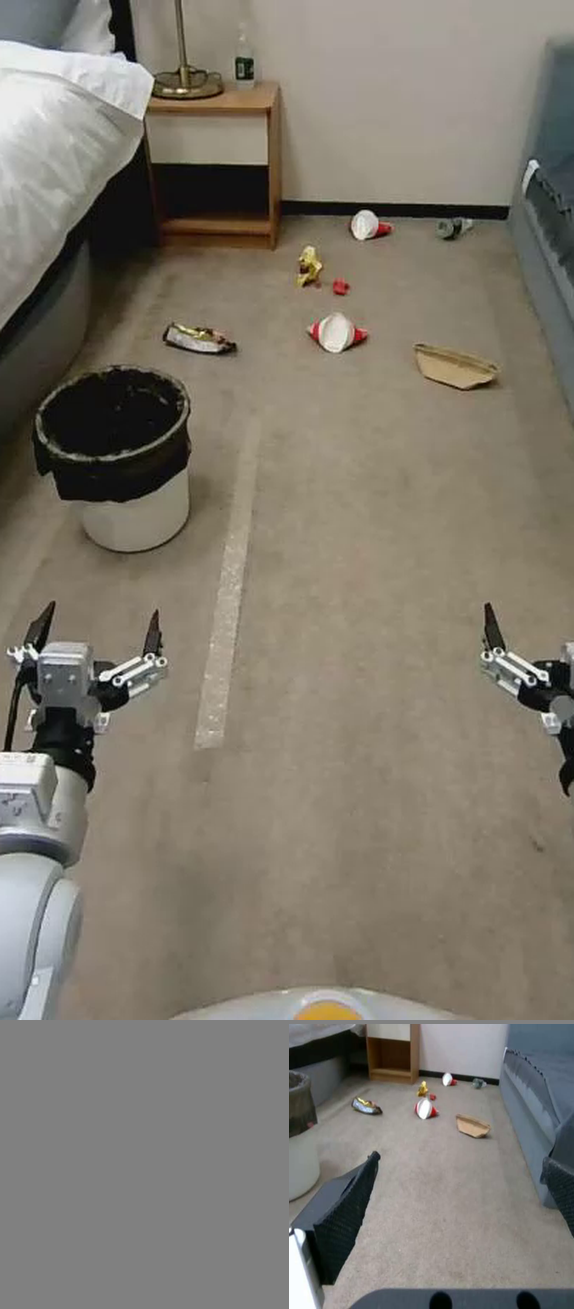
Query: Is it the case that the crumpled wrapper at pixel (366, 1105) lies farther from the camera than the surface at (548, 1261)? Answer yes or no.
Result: yes
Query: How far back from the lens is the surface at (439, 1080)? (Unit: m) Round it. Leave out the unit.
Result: 1.86
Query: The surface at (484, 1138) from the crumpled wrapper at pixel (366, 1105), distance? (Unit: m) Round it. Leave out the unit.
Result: 0.71
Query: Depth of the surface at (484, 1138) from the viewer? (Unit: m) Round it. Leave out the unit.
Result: 1.00
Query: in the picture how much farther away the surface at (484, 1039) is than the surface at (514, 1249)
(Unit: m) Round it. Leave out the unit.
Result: 1.22
